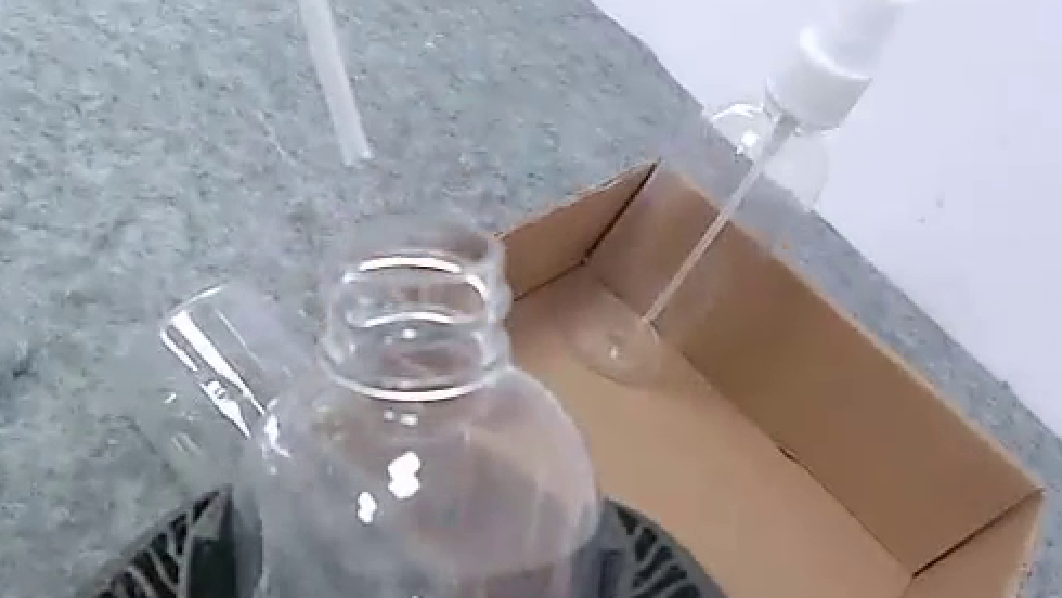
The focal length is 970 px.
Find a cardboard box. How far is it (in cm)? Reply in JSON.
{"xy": [868, 529], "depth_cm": 32.1}
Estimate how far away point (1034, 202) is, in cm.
40.5
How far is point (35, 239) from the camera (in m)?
0.271
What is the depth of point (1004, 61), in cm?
40.0
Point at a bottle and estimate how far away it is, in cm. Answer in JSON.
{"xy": [419, 503], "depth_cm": 10.9}
